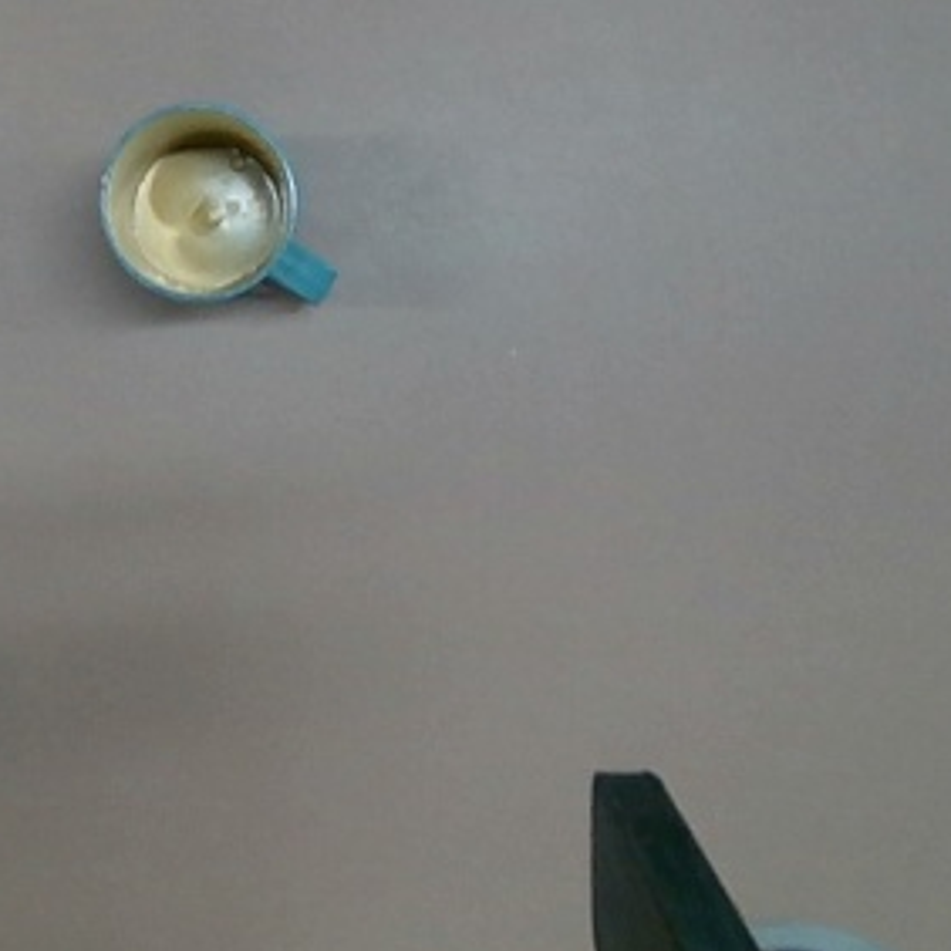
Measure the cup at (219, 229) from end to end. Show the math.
Actual span ≈ 9.1 cm
Opposite edges: (219, 106), (219, 301)
Span in pixels = 301 − 106 = 195 px
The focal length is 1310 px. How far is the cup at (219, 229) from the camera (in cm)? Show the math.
Depth = focal length × actual span ÷ span in pixels = 1310 × 9.1 ÷ 195 = 61.1 cm
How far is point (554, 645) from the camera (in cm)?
63.3
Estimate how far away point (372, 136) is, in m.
0.63
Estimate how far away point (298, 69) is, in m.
0.63
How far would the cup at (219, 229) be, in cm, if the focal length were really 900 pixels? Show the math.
Depth = focal length × actual span ÷ span in pixels = 900 × 9.1 ÷ 195 = 42.0 cm
